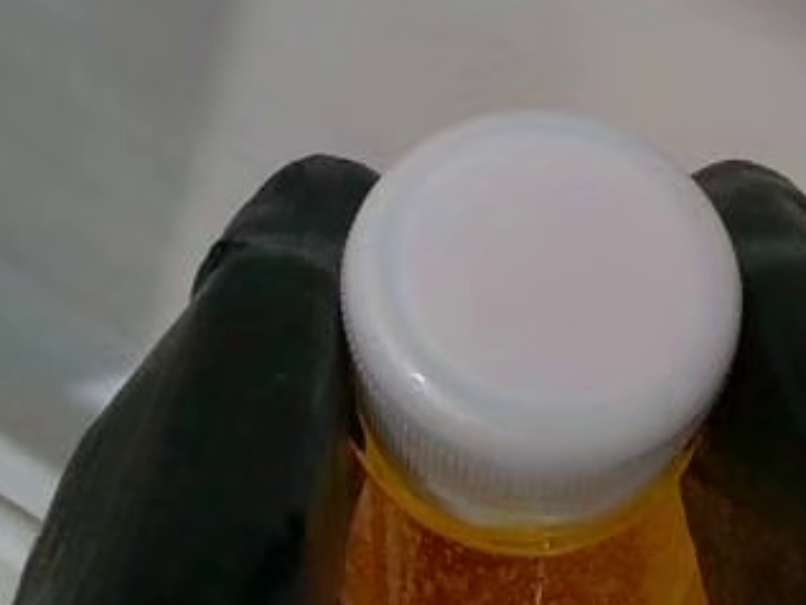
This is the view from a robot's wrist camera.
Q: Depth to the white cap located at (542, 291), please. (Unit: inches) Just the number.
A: 2.7
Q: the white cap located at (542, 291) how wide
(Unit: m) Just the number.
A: 0.027
